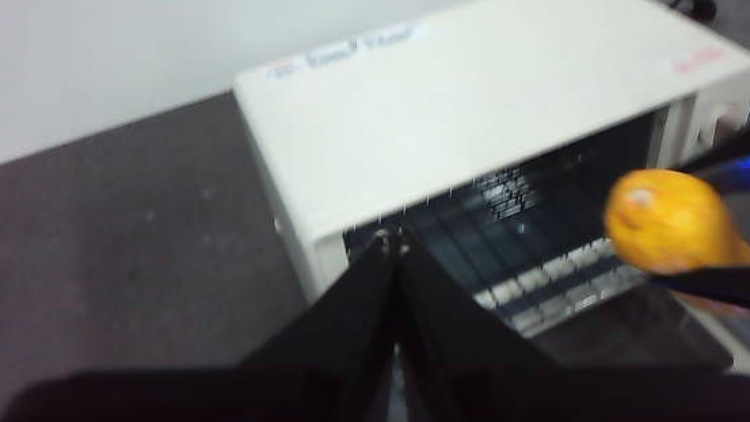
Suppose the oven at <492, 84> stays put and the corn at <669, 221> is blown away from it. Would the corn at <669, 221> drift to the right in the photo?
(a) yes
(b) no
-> a
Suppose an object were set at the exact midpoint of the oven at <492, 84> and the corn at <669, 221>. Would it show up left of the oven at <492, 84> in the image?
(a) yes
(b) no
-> b
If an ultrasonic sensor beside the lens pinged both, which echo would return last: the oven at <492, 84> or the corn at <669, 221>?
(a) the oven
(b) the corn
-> a
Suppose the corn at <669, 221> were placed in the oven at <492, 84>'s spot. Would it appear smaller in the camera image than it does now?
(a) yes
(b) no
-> a
